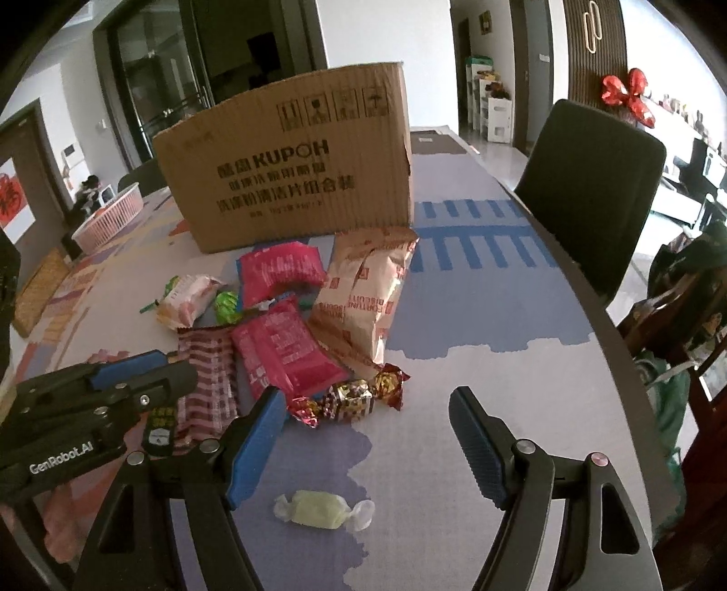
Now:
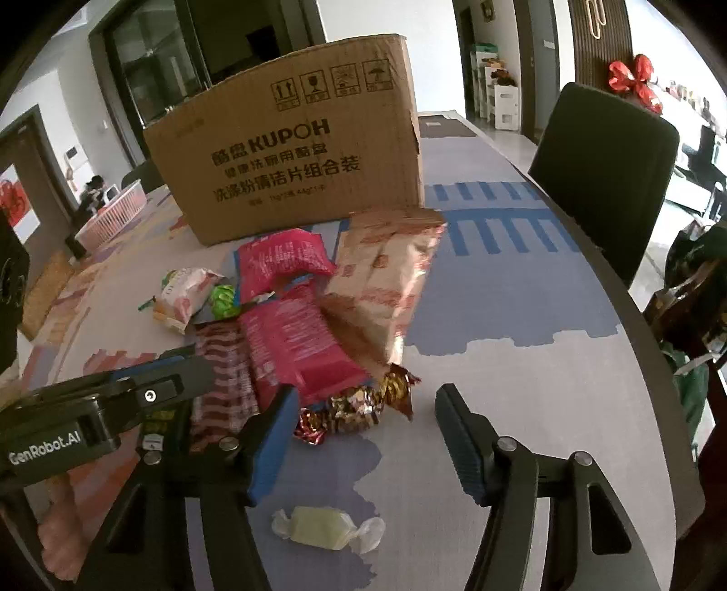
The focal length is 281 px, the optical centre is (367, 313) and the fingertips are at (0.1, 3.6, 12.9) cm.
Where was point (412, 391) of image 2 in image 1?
[404, 387]
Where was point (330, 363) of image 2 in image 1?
[315, 365]
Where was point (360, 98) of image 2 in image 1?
[358, 123]
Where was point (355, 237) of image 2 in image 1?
[341, 254]
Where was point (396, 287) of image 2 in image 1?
[376, 295]
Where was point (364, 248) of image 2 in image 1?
[348, 263]
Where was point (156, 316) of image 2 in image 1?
[159, 319]
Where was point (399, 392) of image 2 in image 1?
[391, 387]
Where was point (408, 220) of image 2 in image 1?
[386, 238]
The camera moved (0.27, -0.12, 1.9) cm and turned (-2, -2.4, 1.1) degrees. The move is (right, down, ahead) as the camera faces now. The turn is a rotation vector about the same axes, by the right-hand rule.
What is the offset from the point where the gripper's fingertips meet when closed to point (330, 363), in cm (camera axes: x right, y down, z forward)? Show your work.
In image 1: (315, 365)
Lens distortion: small
With the camera's turn undone = (315, 365) rotated by (2, 2.4, -1.1) degrees = (328, 355)
Parallax in y = 355 - 363 = -8 px, too small to triangulate
Depth ≈ 12.5 cm
Right of the camera = (x - centre x) × depth / focal length = (330 - 367) × 12.5 / 281 = -1.6 cm
Down from the camera = (y - centre y) × depth / focal length = (363 - 313) × 12.5 / 281 = 2.2 cm
Offset = (right, down, depth) - fingertips = (-1.6, 2.2, 12.5) - (0.1, 3.6, 12.9) = (-1.7, -1.4, -0.4) cm
Between the fingers? maybe
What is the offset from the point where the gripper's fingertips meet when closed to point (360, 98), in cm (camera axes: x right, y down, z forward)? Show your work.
In image 1: (358, 123)
Lens distortion: too large to triangulate
Depth ≈ 14.8 cm
Right of the camera ≈ -0.5 cm
Down from the camera ≈ -14.4 cm
Offset = (right, down, depth) - fingertips = (-0.5, -14.4, 14.8) - (0.1, 3.6, 12.9) = (-0.6, -18.0, 1.9) cm
Between the fingers? no
